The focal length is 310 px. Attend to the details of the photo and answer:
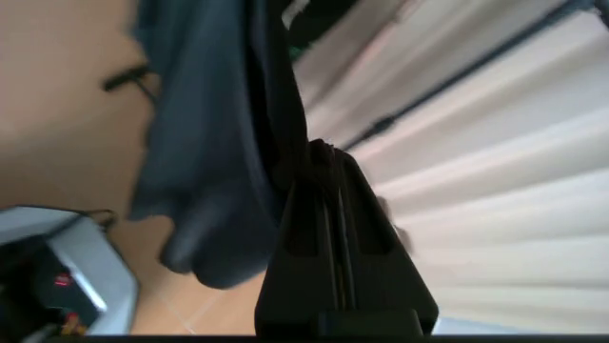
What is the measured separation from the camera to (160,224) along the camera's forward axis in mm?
1175

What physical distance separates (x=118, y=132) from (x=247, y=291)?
2.650ft

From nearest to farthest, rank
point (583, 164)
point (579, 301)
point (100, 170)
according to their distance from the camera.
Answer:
point (583, 164), point (579, 301), point (100, 170)

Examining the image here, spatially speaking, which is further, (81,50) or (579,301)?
(81,50)

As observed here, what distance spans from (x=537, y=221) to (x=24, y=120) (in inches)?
66.70

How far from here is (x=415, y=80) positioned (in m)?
0.88

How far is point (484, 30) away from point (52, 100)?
4.603 ft

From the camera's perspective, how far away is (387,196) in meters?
1.29

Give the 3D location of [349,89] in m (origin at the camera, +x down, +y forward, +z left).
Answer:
(-0.280, 1.042, -0.159)

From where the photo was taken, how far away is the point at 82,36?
1.25 meters

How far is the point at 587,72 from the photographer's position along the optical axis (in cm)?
63.6

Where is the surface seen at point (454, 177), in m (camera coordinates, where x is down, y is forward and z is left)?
(0.016, 1.016, -0.498)

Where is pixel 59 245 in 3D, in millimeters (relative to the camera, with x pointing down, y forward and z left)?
(191, 814, 640)

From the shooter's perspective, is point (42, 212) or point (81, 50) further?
point (81, 50)

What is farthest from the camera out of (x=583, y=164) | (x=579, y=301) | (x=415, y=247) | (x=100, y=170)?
(x=415, y=247)

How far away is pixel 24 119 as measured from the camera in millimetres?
1078

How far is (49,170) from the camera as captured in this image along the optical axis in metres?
1.07

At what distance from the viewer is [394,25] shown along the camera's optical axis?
79.8 centimetres

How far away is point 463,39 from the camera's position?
0.75m

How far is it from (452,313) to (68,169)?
5.620ft

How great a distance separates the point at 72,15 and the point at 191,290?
1202 mm

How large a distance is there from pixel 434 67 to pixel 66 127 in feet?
4.14

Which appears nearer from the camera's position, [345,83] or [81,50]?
[345,83]
